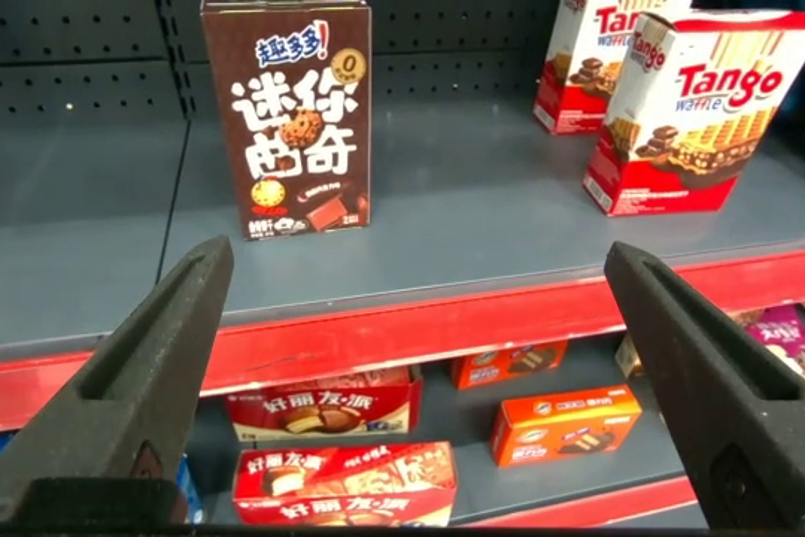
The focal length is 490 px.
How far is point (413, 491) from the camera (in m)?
0.459
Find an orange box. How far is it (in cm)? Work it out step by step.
Location: (565, 422)
Edges: (493, 435), (641, 412)
Apparent span = sqrt((641 - 493)^2 + (435 - 412)^2) = 150 px
Real span: about 15.6 cm
Depth = focal length * real span / apparent span = 490 * 15.6 / 150 = 51.0 cm
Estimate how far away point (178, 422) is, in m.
0.088
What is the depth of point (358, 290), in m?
0.264
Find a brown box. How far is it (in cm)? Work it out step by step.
Location: (286, 112)
Edges: (222, 120), (370, 120)
Apparent span = 370 - 222 = 148 px
Real span: about 7.8 cm
Depth = focal length * real span / apparent span = 490 * 7.8 / 148 = 25.8 cm
